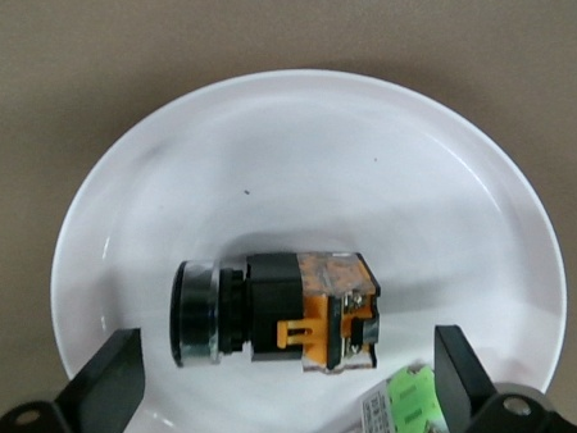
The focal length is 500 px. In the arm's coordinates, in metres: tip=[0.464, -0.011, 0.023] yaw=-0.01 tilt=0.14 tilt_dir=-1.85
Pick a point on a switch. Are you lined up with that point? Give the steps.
Switch: at (280, 310)
Going straight down, the gripper lands at: (288, 336)
Error right in the image ≈ -0.002 m
Error up in the image ≈ 0.012 m
Image right, in the arm's axes = (cos(yaw), sin(yaw)) = (cos(-0.01), sin(-0.01)) = (1.000, -0.010)
Image up, in the arm's axes = (-sin(yaw), cos(yaw)) = (0.010, 1.000)
Move = error right * image right + error up * image up = -0.002 * (1.000, -0.010) + 0.012 * (0.010, 1.000) = (-0.002, 0.012) m
Target = tip + move = (0.464, -0.011) + (-0.002, 0.012) = (0.462, 0.001) m
Length of the move = sqrt((-0.002)^2 + 0.012^2) = 0.012 m
Lined up (within 0.02 m)? 0.012 < 0.02, so yes
